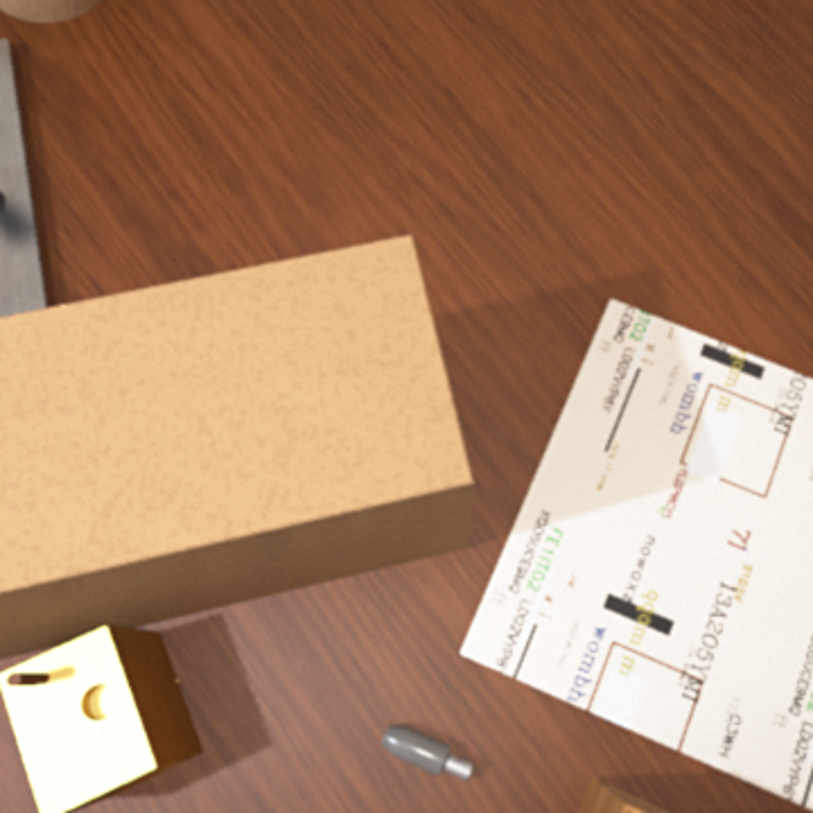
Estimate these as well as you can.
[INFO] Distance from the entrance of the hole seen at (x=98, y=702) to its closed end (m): 0.008
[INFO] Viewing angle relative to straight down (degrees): 20
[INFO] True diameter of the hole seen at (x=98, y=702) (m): 0.015
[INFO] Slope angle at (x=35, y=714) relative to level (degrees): 0
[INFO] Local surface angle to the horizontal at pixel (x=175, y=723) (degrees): 90
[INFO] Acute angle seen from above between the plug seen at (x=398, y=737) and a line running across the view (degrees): 25
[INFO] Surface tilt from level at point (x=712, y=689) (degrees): 0
